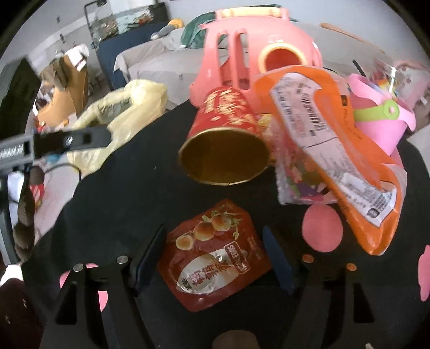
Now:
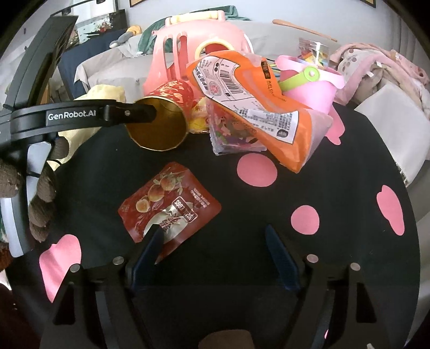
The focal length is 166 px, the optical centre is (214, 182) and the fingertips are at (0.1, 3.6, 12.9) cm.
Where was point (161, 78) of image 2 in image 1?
[212, 81]
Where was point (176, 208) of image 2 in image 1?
[228, 255]
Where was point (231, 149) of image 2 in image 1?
[302, 202]
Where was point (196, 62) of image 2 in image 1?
[272, 78]
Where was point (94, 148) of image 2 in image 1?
[128, 161]
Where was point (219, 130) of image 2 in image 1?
[290, 173]
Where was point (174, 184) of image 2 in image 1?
[229, 226]
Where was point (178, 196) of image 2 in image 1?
[233, 240]
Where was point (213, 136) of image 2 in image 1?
[282, 180]
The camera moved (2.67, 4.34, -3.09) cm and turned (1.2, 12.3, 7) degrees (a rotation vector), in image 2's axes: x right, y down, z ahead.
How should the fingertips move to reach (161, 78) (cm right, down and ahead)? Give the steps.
Same point in image 1: (212, 81)
Lens distortion: too large to triangulate
Depth by eye ≈ 21.4 cm
Right of the camera ≈ -8.2 cm
Down from the camera ≈ -16.3 cm
From the fingertips = (right, down, depth) - fingertips = (-8.2, -16.3, 21.4) - (0.1, 3.6, 12.9) = (-8.3, -19.9, 8.5) cm
If I closed now, would that point be between the fingertips? no
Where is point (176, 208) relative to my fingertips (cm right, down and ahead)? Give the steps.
Same point in image 1: (228, 255)
Lens distortion: too large to triangulate
Depth by eye ≈ 13.5 cm
Right of the camera = (x - centre x) × depth / focal length = (176 - 214) × 13.5 / 166 = -3.1 cm
Down from the camera = (y - centre y) × depth / focal length = (208 - 182) × 13.5 / 166 = 2.1 cm
From the fingertips = (right, down, depth) - fingertips = (-3.1, 2.1, 13.5) - (0.1, 3.6, 12.9) = (-3.2, -1.5, 0.6) cm
If I closed now, would that point be between the fingertips? maybe
